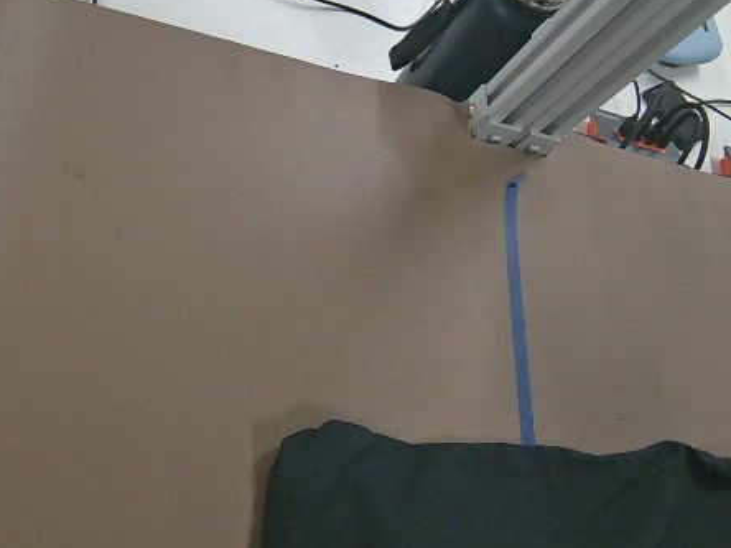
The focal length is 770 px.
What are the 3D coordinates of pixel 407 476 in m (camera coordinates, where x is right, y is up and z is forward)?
(0.022, -0.107, 0.413)

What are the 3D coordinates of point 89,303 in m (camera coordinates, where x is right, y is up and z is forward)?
(-0.141, -0.015, 0.392)

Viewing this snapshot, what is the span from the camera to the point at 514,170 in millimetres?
544

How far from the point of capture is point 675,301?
0.563 meters

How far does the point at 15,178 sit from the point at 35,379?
0.108 metres

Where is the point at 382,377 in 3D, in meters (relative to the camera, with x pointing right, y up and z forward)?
(0.010, -0.060, 0.445)

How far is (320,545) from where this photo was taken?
383mm

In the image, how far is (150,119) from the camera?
1.450ft

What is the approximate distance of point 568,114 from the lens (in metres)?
0.507

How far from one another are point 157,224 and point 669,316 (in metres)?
0.364

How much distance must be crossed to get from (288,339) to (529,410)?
0.522ft

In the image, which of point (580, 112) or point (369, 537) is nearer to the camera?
point (369, 537)

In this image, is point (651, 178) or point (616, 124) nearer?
point (651, 178)

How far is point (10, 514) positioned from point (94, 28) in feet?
0.892

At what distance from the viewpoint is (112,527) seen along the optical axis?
1.187 ft

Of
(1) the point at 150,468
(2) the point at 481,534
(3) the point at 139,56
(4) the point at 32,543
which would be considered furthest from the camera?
(3) the point at 139,56

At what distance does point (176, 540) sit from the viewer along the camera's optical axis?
1.217 ft

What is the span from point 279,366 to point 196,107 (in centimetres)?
16.4

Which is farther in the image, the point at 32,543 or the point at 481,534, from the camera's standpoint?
the point at 481,534

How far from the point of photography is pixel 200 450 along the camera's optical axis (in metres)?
0.389

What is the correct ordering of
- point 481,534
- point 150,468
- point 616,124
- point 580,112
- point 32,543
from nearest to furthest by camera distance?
point 32,543 → point 150,468 → point 481,534 → point 580,112 → point 616,124

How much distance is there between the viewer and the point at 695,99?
2.506 ft

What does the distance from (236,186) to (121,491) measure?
0.179 meters
